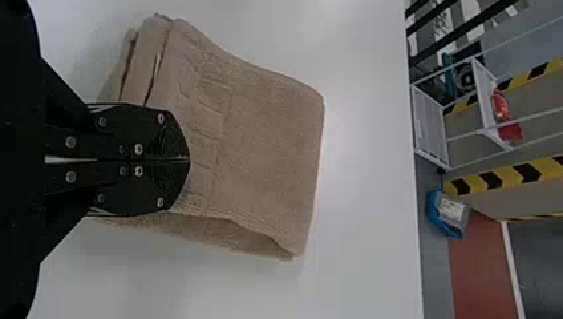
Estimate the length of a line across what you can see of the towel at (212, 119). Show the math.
Physical size ≈ 17.0 cm
Opposite edges: (187, 239), (227, 53)
Size in the image = √((227 − 187)² + (239 − 53)²) = 190 px
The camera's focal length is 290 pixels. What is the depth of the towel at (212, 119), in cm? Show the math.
Distance from the camera = focal length × physical size / size in the image = 290 × 17.0 / 190 = 25.9 cm
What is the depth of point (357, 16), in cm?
50.7
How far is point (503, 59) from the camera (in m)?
2.009
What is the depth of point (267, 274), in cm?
27.1
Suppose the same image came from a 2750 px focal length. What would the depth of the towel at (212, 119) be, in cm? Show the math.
Distance from the camera = focal length × physical size / size in the image = 2750 × 17.0 / 190 = 246.1 cm
